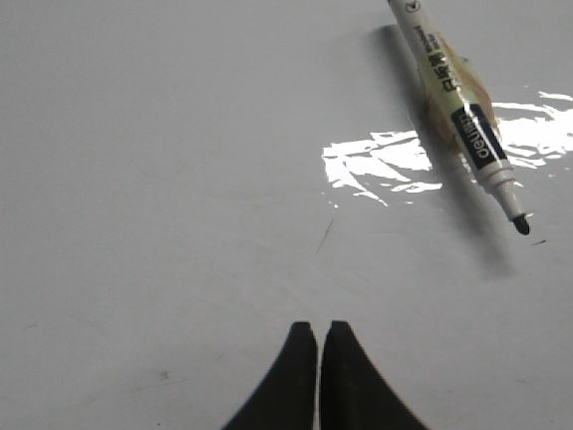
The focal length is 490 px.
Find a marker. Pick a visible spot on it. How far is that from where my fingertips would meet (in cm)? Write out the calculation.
Where the fingertips would meet: pixel (317, 357), depth: about 11.6 cm
Marker: pixel (461, 113), depth: about 20.9 cm
Ahead = object depth - fingertip depth = 20.9 - 11.6 = 9.3 cm
Right of the fingertips: about 6.1 cm
Down from the fingertips: about -7.7 cm
Distance = sqrt(ahead^2 + right^2 + down^2) = sqrt(9.3^2 + 6.1^2 + (-7.7)^2) = 13.5 cm
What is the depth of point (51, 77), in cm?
24.9
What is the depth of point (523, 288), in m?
0.204
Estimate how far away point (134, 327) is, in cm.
20.3
